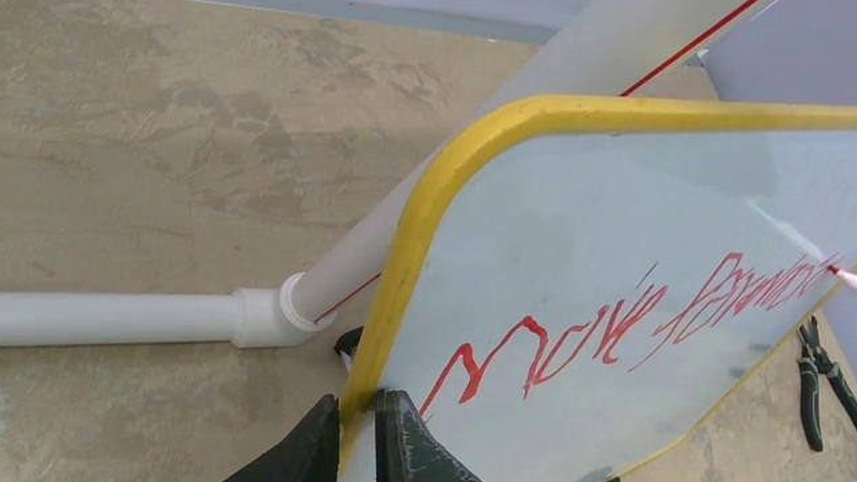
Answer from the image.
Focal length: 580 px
What is the Euclidean distance from the gripper fingertips to the board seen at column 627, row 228? Tell me briefly.
Around 0.09 m, I'd say.
